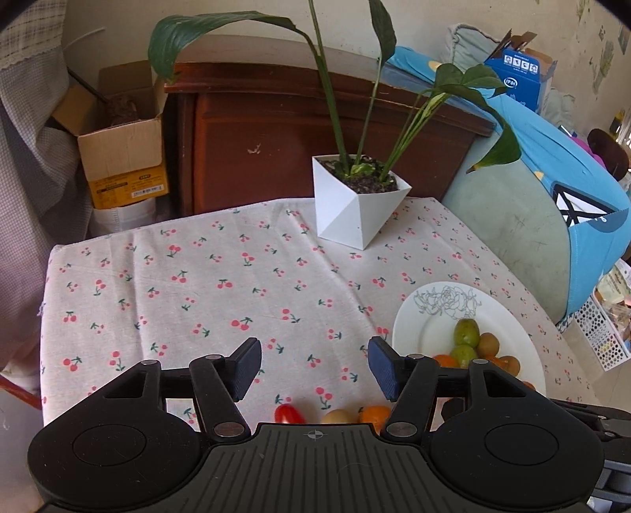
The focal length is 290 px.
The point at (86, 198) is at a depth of 0.342 meters.
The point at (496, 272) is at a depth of 0.382 meters.
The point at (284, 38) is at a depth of 0.503 meters.
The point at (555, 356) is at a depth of 0.293 meters.
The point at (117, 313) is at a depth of 0.205 meters.
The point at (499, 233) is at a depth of 0.442 meters.
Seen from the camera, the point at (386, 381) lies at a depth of 0.111 meters.
